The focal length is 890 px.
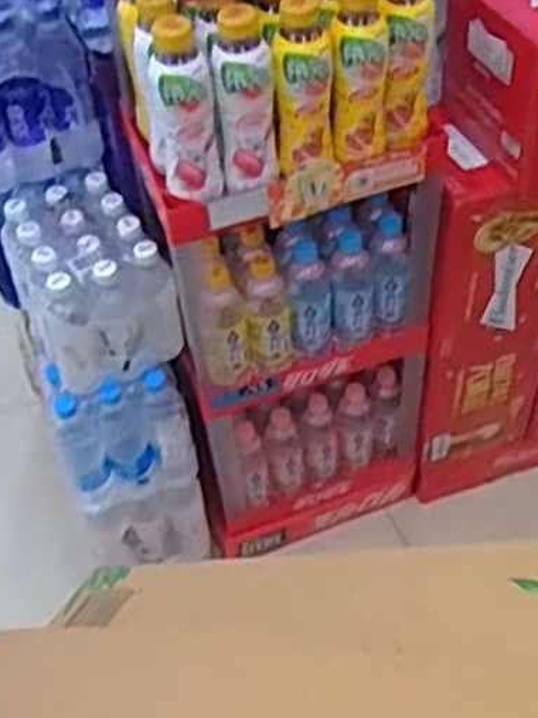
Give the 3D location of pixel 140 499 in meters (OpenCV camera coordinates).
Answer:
(-0.189, 0.206, 1.332)

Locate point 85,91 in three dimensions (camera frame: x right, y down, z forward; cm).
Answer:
(-24.2, -35.2, 116.1)

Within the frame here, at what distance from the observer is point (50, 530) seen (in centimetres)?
170.9

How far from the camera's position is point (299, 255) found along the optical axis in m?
1.168

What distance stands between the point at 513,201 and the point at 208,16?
0.456 metres

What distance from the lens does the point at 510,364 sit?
1.399m

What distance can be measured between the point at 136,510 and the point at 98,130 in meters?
0.562

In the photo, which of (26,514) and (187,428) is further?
(26,514)

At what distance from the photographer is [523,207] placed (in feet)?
3.736

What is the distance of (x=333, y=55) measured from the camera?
0.913 metres

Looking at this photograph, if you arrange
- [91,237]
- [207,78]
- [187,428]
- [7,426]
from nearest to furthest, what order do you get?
[207,78], [91,237], [187,428], [7,426]

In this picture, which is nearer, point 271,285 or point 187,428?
point 271,285

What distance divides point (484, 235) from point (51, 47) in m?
0.613

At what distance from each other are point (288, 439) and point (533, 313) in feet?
1.371

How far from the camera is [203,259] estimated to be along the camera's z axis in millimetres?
1072

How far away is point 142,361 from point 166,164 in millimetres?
308

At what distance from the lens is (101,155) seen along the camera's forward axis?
4.068 ft

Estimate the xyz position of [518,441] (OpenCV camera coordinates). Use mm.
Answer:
(437, 143, 1561)

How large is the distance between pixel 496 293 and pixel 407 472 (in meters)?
0.420

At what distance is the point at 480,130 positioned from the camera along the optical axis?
1.155 meters

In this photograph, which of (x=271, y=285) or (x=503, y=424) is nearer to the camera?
(x=271, y=285)

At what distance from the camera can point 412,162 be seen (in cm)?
103.0

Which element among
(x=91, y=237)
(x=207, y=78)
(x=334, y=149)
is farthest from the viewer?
(x=91, y=237)
